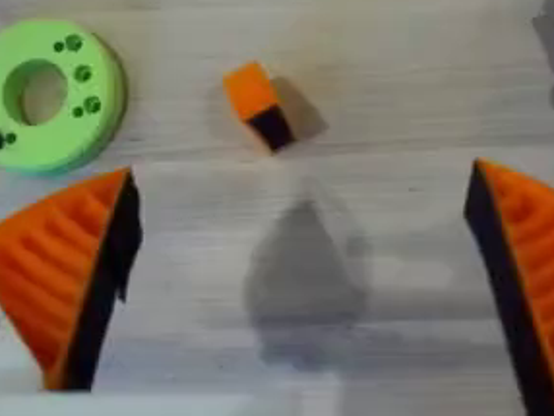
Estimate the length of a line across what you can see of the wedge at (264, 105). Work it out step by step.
True size ≈ 2.2 cm
Edges: (236, 119), (280, 98)
Size in pixels = sqrt((280 - 236)^2 + (119 - 98)^2) = 49 px
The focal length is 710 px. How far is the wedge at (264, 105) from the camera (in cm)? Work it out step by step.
Depth = focal length * true size / size in pixels = 710 * 2.2 / 49 = 31.9 cm
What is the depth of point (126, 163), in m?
0.403
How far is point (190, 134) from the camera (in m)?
0.402
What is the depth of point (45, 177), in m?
0.405
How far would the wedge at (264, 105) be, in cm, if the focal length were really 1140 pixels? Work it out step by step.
Depth = focal length * true size / size in pixels = 1140 * 2.2 / 49 = 51.2 cm
